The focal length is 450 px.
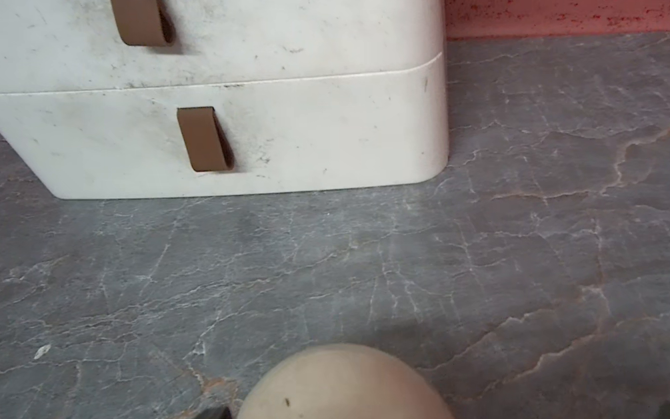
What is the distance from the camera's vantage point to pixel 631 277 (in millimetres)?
203

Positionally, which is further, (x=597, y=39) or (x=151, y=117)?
(x=597, y=39)

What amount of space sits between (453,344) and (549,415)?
0.05m

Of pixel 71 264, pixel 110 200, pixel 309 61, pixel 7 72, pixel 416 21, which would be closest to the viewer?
pixel 416 21

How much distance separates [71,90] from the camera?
0.894 ft

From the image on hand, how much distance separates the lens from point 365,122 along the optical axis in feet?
0.82

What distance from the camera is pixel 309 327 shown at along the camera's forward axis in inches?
9.14

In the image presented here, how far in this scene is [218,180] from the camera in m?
0.30

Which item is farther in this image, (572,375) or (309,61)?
(309,61)

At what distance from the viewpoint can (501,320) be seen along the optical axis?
20.8 cm

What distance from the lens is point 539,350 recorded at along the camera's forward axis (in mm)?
193

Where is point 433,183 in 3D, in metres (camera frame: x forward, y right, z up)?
(0.276, 0.062, 0.015)

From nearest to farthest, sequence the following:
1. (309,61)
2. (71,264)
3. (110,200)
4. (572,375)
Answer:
1. (572,375)
2. (309,61)
3. (71,264)
4. (110,200)

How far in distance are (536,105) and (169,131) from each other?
0.24 meters

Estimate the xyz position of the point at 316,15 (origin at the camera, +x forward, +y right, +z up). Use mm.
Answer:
(213, -7, 85)

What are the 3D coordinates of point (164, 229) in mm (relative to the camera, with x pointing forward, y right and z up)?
(302, -98, -10)

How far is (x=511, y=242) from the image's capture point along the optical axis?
0.769ft

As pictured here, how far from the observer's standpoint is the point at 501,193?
257 mm

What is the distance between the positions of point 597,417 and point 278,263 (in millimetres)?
173

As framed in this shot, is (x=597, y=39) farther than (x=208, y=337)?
Yes

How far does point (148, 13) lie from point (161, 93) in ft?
0.16

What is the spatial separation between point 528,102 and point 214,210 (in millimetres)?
226

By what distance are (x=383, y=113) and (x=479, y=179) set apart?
76 mm
